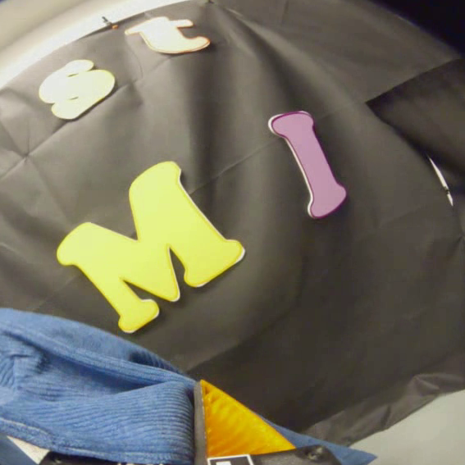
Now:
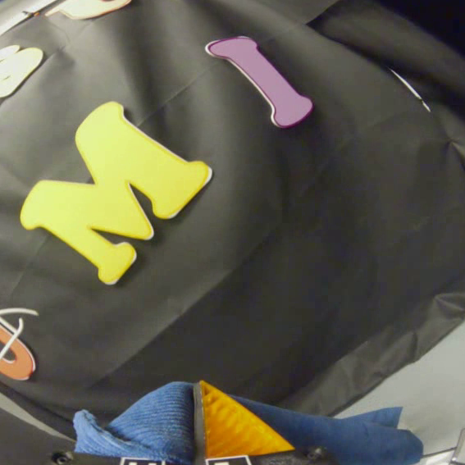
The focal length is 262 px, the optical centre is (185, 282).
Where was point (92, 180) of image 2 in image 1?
[135, 236]
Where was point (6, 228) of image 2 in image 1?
[40, 256]
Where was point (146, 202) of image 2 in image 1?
[179, 268]
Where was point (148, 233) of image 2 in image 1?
[174, 296]
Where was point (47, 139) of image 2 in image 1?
[100, 180]
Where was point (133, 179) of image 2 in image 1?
[173, 244]
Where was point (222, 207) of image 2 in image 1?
[246, 283]
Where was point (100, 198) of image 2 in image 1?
[138, 254]
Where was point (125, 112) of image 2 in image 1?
[181, 176]
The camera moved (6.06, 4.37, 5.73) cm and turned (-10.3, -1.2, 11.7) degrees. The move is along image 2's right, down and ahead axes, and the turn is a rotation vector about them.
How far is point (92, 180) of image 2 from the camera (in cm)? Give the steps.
Match in image 1: (135, 236)
Lens distortion: too large to triangulate
Depth ≈ 46.1 cm
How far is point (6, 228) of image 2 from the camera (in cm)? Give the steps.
Match in image 1: (40, 256)
Lens distortion: too large to triangulate
Depth ≈ 49.7 cm
